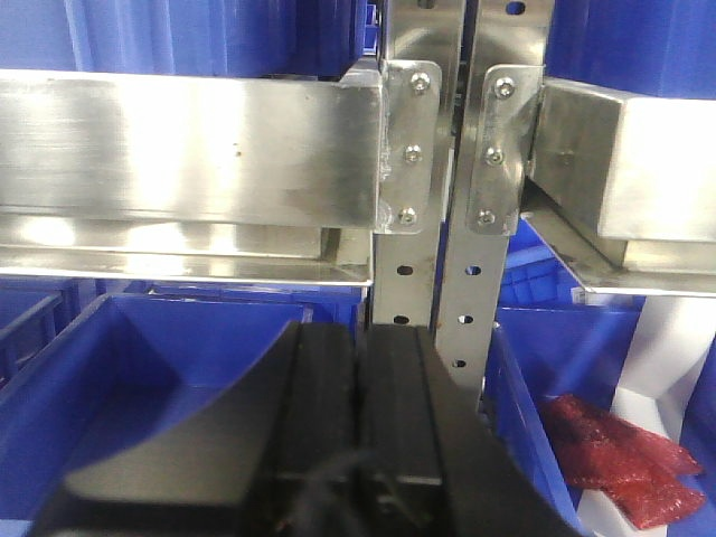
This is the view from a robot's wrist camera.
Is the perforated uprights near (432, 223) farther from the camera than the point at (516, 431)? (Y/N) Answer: N
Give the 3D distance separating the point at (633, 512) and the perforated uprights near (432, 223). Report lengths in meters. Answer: 0.564 m
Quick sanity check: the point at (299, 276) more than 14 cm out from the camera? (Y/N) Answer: Y
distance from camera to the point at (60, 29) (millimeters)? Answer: 255 mm
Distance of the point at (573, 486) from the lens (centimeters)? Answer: 78.6 cm
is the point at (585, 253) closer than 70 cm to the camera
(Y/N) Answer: Y
